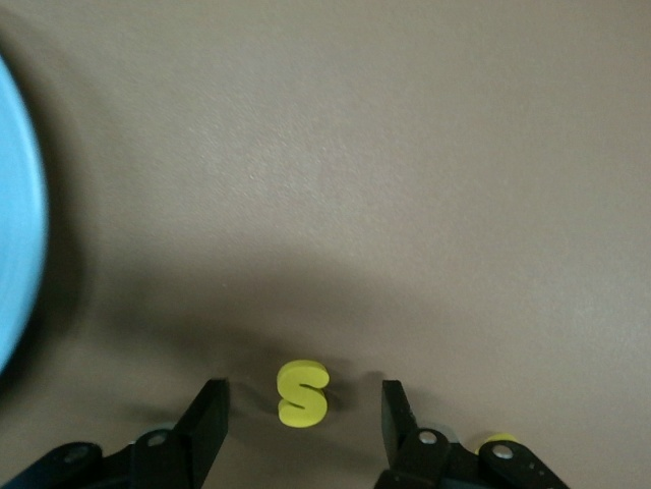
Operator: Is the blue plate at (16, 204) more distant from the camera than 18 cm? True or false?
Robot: false
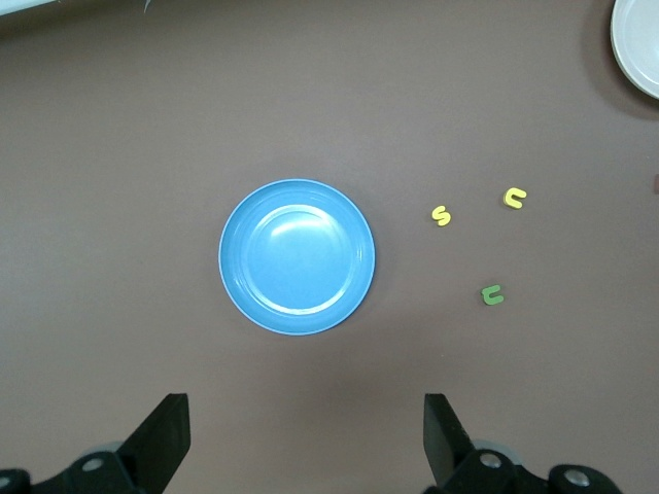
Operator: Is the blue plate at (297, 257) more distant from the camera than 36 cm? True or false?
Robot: true
